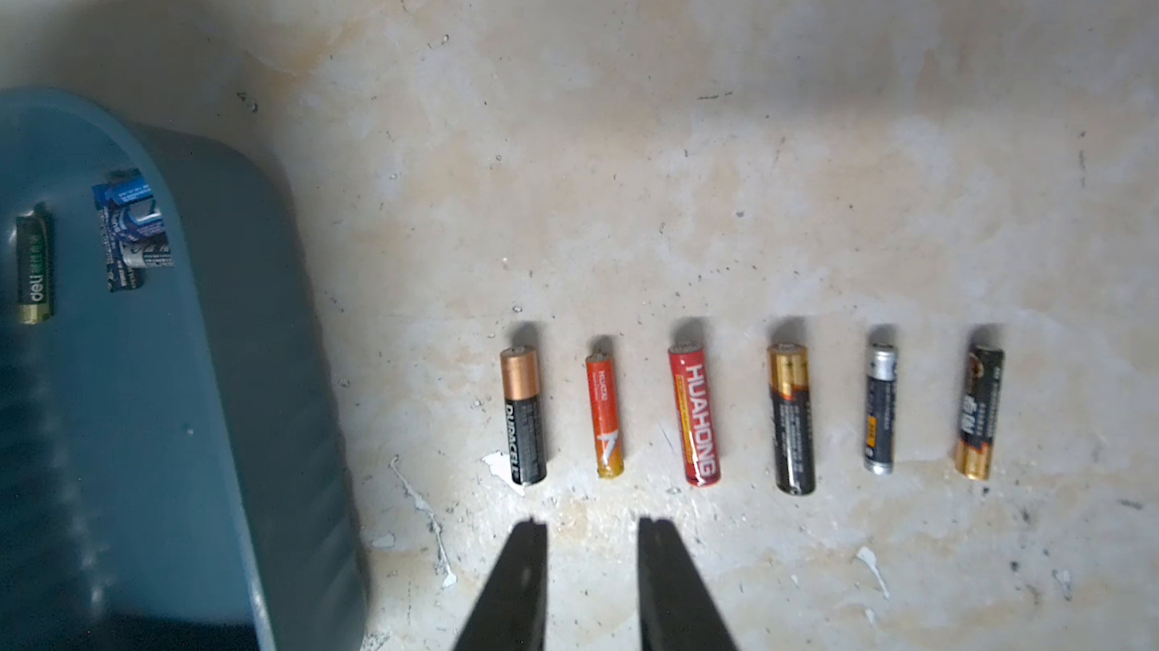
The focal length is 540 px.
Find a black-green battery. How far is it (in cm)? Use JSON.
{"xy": [32, 227], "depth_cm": 22.9}
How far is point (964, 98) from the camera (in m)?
0.186
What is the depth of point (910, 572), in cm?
20.2
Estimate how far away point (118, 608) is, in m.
0.248
